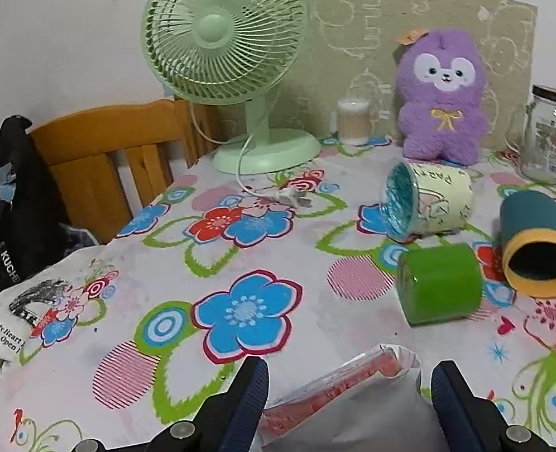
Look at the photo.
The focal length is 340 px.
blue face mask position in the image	Can't see any blue face mask.
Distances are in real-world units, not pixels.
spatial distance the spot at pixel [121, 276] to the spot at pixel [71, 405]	14.7 centimeters.
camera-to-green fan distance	37.7 centimeters.
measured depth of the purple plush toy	42.4 centimeters.
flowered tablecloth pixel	[255, 232]
